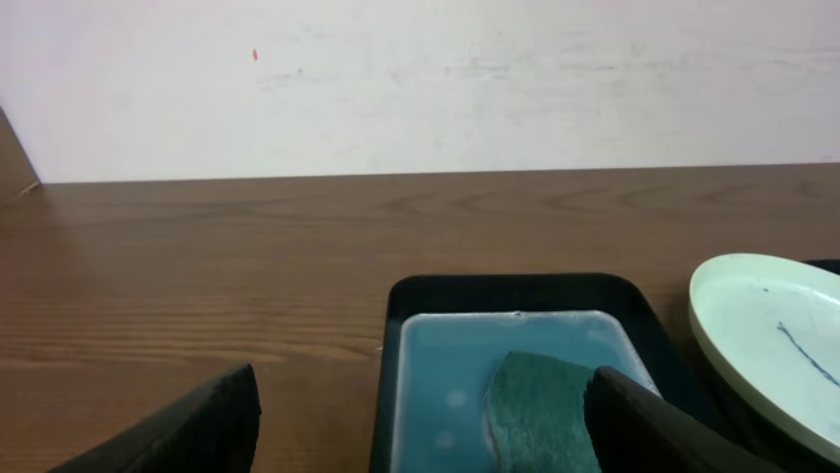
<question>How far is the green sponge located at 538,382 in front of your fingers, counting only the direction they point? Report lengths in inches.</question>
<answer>Roughly 5.0in.</answer>
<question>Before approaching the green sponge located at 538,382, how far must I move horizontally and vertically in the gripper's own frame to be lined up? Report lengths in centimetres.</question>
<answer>To line the gripper up with the green sponge located at 538,382 in its own frame, it should move 7.2cm to the right and 12.4cm down.</answer>
